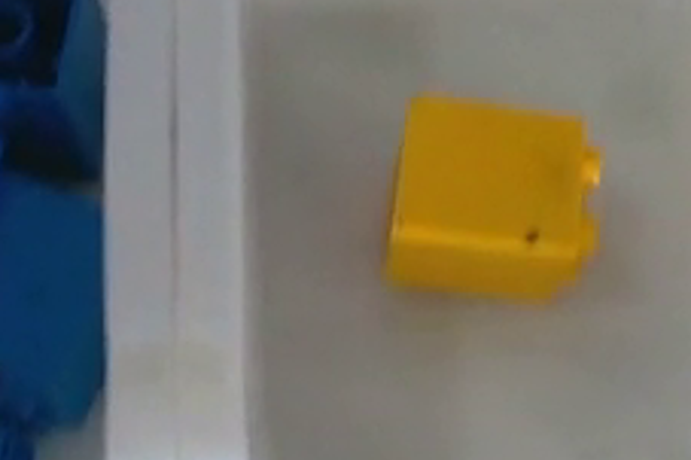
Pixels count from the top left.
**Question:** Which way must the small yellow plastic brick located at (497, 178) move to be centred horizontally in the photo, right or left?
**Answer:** left

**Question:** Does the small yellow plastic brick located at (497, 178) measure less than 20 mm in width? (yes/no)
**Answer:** no

